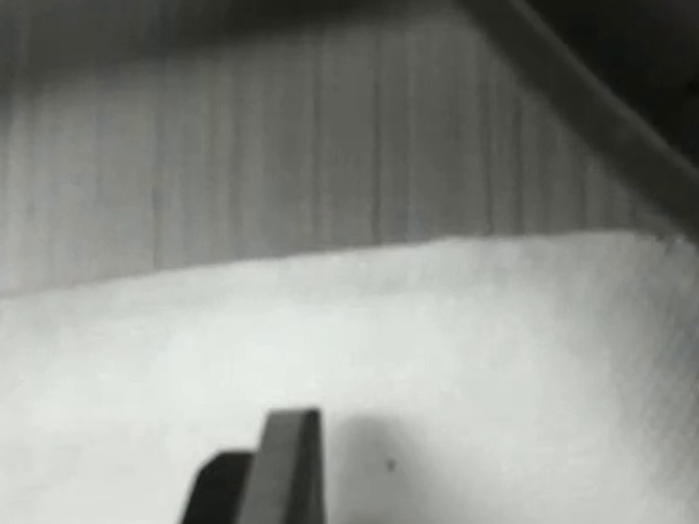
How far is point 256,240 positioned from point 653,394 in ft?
0.203

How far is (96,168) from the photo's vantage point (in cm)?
19.8

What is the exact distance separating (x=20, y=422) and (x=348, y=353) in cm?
4.9

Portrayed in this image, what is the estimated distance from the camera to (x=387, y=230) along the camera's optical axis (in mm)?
191

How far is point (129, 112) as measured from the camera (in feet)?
0.651

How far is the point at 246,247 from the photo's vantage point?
7.59 inches

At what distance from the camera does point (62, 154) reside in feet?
0.652

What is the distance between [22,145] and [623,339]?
3.72 inches

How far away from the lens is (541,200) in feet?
0.620

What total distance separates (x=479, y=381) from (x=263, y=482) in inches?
1.98

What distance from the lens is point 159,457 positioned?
18.6 cm

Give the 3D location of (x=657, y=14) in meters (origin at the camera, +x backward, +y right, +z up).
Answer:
(-0.186, 0.044, 0.036)

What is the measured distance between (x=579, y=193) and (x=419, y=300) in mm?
29

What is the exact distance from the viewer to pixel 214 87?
0.198 meters

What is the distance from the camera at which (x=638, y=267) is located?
0.596ft

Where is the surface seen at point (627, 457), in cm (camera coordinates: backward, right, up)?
(-17.7, 3.9, -2.7)

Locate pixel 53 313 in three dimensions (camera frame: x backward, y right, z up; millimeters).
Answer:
(-194, -43, -8)

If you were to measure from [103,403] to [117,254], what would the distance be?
0.022 metres
